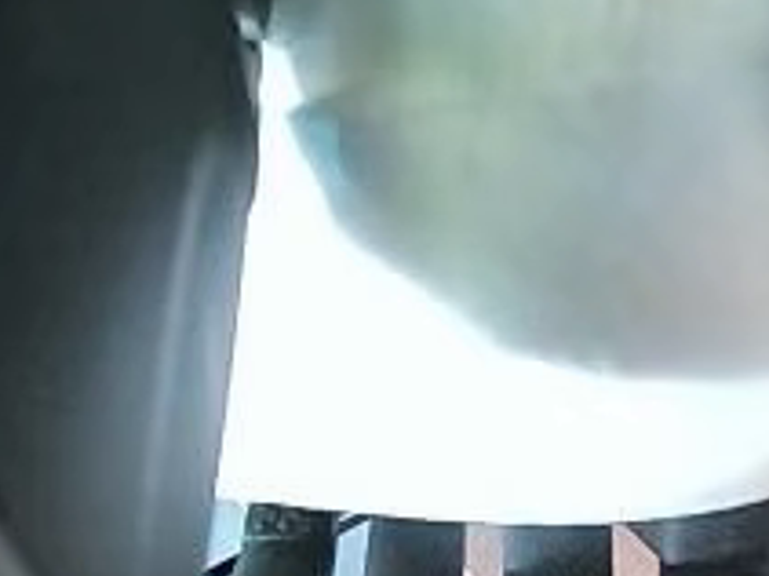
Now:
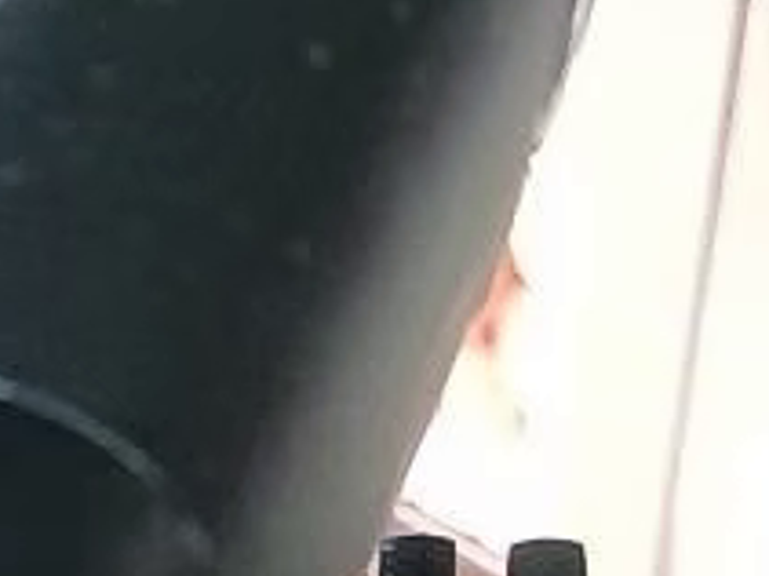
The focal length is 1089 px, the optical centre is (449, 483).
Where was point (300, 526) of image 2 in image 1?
moved
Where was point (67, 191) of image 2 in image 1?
on the gripper
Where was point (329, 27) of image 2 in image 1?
on the gripper
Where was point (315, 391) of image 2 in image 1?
moved
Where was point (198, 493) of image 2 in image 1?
on the gripper
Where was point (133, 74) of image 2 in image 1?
on the gripper
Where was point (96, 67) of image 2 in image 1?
on the gripper
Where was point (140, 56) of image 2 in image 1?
on the gripper
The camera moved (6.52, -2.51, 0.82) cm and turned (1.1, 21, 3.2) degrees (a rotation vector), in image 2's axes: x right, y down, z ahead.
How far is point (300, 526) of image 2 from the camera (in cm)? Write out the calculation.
Match in image 1: it moved, so can't triangulate
Depth by eye ≈ 5.9 cm
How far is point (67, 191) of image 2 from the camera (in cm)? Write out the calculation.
Match in image 1: it moves with the camera, so can't triangulate
Depth by eye ≈ 5.7 cm
